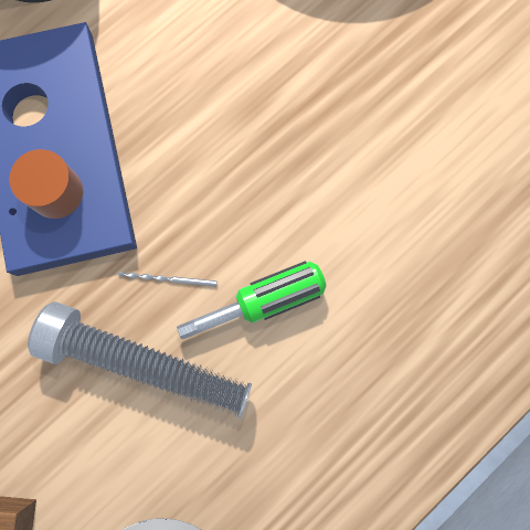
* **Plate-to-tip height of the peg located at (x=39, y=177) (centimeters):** 2.6 cm
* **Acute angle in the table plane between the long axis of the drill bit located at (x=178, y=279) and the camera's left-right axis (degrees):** 5 degrees
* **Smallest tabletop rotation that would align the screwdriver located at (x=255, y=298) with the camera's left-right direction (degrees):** 22 degrees
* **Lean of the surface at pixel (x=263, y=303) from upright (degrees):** 81 degrees
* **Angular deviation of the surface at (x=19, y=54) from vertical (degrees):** 90 degrees
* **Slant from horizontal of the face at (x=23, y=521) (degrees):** 90 degrees
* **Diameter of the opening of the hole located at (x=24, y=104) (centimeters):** 2.7 cm
